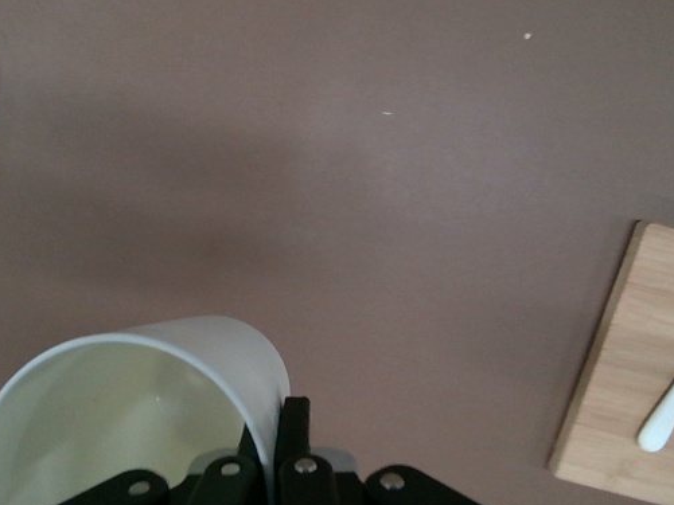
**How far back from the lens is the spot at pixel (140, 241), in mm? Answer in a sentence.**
The distance between the lens and the spot at pixel (140, 241) is 442 mm.

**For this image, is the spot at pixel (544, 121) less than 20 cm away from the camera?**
no

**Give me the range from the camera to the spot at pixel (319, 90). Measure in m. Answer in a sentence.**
The distance from the camera to the spot at pixel (319, 90) is 0.421 m.

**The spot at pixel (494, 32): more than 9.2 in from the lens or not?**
yes

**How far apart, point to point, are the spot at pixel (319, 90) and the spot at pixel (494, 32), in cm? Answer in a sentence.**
The direct distance between the spot at pixel (319, 90) and the spot at pixel (494, 32) works out to 14.7 cm.

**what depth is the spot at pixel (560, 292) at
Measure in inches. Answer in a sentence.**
The range from the camera to the spot at pixel (560, 292) is 18.0 in.

